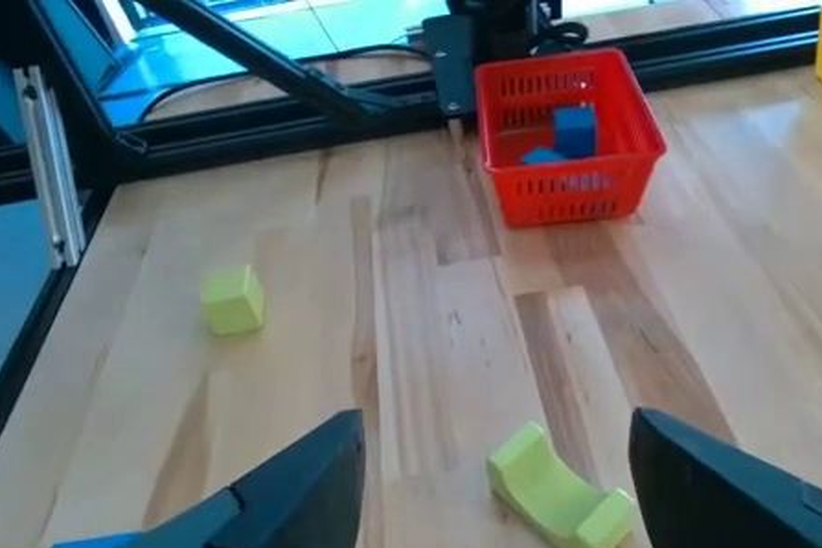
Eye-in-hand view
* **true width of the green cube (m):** 0.038
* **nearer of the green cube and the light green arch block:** light green arch block
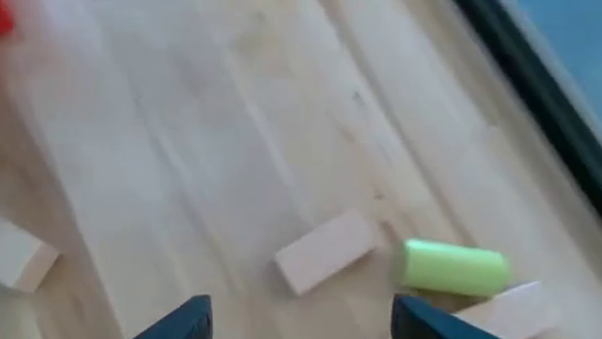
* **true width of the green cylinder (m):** 0.029
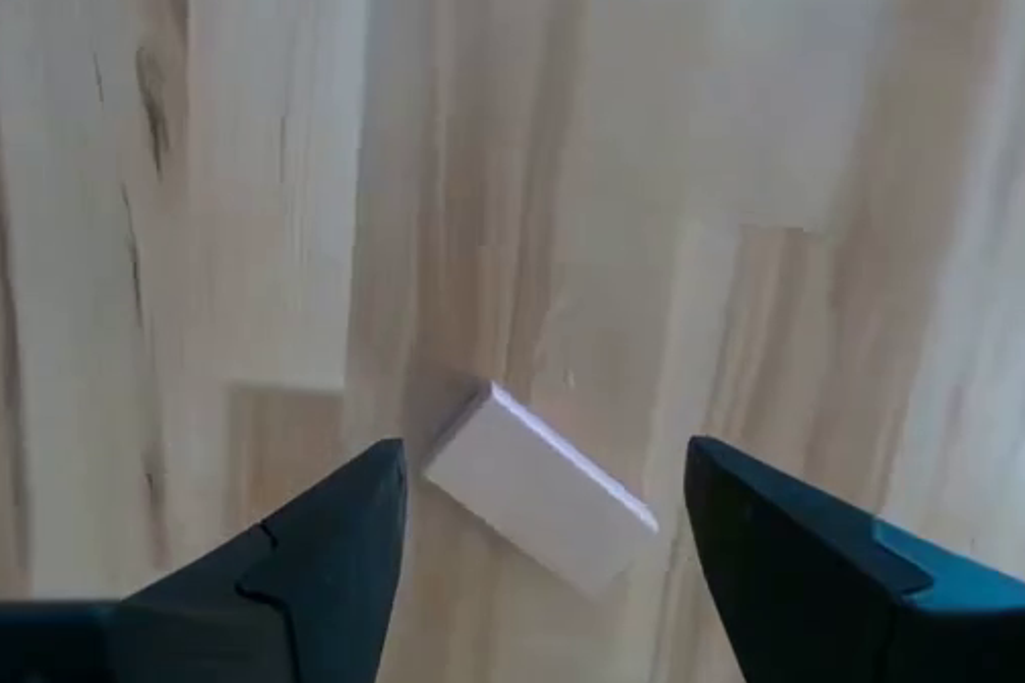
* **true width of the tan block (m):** 0.032
